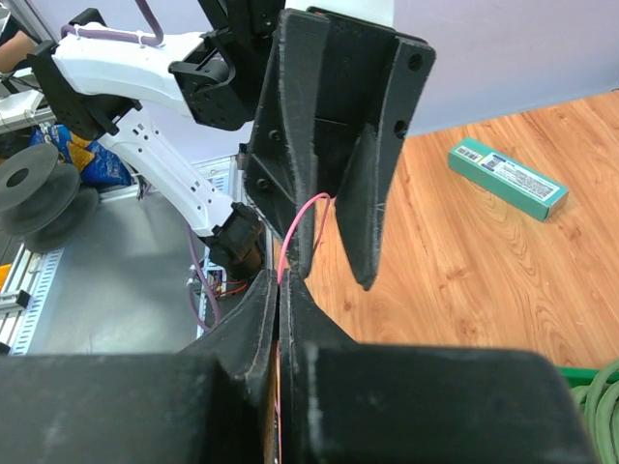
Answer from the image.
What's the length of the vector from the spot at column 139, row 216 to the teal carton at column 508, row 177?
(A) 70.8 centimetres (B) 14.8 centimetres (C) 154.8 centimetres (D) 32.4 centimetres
A

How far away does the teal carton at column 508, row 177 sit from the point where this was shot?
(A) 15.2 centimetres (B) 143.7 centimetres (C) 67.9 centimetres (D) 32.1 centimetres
C

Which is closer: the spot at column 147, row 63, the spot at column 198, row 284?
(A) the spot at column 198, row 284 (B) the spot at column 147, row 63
B

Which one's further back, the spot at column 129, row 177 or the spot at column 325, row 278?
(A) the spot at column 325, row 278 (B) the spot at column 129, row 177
B

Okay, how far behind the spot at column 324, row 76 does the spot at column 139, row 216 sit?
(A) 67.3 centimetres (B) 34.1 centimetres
A

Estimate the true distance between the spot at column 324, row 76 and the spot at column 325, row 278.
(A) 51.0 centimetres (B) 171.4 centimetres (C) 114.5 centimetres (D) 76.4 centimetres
A

